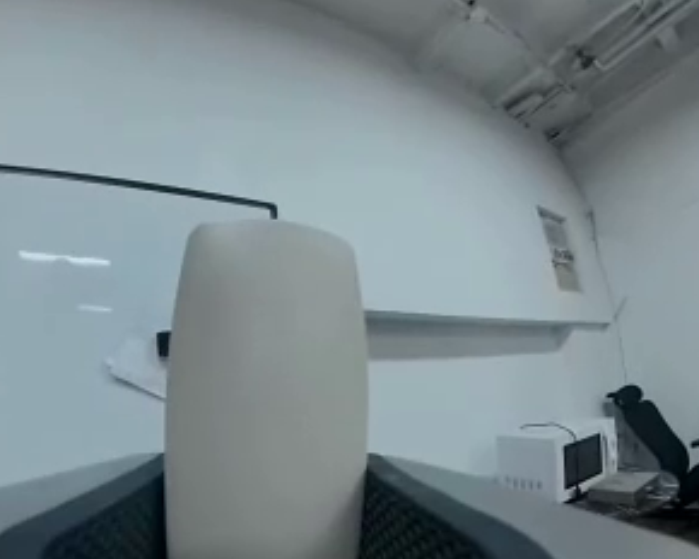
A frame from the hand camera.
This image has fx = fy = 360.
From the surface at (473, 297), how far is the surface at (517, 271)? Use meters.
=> 0.467 m.
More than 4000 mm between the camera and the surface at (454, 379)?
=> No.
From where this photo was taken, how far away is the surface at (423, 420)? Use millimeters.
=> 1443 mm.
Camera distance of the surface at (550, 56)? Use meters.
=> 2.304 m.
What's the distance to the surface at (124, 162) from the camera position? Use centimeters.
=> 89.7 cm.
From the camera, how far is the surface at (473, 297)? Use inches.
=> 63.7 in.
